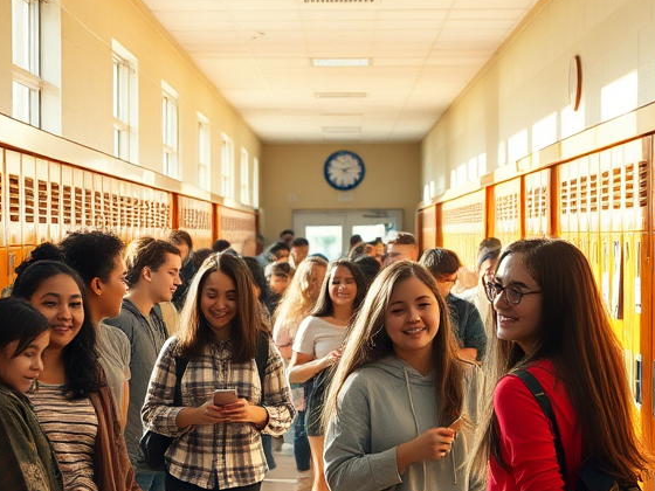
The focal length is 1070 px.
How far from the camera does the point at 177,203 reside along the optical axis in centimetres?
901

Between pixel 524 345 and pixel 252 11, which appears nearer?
pixel 524 345

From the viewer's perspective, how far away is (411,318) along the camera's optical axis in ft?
8.73

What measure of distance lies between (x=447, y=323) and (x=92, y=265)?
4.06 feet

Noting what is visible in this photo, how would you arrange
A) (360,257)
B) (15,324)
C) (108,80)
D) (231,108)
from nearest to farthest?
(15,324)
(360,257)
(108,80)
(231,108)

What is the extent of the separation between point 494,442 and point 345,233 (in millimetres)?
16787

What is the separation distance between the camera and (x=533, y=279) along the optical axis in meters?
2.16

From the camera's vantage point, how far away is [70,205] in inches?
200

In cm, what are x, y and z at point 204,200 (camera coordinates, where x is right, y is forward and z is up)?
(-121, 1066, 44)

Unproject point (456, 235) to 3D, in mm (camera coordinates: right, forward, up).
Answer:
(1390, 11494, 105)

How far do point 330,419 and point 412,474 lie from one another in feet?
0.83

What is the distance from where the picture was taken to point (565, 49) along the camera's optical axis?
6.47 m

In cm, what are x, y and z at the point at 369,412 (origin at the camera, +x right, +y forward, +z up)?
(10, 265, -42)

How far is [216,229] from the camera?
11.7 m

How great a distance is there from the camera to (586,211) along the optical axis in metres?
4.87

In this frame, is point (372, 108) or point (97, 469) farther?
point (372, 108)

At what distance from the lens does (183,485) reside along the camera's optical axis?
11.3 ft

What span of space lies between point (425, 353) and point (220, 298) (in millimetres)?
996

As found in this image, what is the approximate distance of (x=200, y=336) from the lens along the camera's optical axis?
3.58 meters

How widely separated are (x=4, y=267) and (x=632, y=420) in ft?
7.85

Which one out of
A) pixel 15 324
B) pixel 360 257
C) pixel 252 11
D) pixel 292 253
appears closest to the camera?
pixel 15 324

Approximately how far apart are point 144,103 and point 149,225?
0.97 meters

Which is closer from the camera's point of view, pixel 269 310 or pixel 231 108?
pixel 269 310
